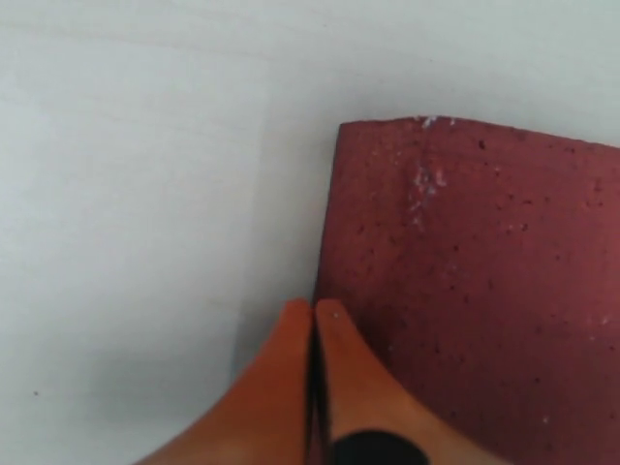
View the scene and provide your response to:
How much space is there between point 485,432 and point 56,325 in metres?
0.109

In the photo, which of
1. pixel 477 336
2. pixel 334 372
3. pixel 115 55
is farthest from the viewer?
pixel 115 55

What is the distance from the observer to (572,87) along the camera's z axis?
0.179 metres

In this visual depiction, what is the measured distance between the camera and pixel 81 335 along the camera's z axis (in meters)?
0.129

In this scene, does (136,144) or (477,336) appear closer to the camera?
(477,336)

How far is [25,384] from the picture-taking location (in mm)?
126

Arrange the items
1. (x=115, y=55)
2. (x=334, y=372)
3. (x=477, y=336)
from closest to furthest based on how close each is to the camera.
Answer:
(x=334, y=372)
(x=477, y=336)
(x=115, y=55)

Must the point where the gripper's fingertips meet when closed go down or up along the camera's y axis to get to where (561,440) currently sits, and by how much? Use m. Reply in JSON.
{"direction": "down", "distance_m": 0.022}

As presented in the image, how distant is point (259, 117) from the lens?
0.140 metres

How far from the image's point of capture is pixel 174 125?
132 mm

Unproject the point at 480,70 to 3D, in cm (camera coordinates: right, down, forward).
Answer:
(5.9, -4.8, 16.4)

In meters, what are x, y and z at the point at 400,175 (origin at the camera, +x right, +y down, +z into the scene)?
(0.021, -0.008, 0.107)

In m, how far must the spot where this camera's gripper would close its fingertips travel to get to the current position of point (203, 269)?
0.040

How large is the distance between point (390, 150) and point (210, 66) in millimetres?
57

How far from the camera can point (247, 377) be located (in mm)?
82

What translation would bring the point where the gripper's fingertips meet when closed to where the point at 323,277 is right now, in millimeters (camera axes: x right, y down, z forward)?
(3, -12, 21)

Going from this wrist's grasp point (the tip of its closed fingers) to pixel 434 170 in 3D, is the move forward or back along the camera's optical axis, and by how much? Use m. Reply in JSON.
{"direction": "back", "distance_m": 0.019}

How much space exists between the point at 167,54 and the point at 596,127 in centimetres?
15.9

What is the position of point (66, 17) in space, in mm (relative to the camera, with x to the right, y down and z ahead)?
(-60, -48, 120)

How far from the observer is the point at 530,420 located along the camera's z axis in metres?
0.110

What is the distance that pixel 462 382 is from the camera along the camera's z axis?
0.105 metres

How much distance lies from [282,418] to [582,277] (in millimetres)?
79

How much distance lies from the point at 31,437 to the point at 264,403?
0.092 metres

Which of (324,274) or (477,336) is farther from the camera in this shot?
(324,274)

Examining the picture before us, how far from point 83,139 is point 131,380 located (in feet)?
0.221

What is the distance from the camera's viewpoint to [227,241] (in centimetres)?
14.0

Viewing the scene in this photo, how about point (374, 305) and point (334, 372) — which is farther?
point (374, 305)
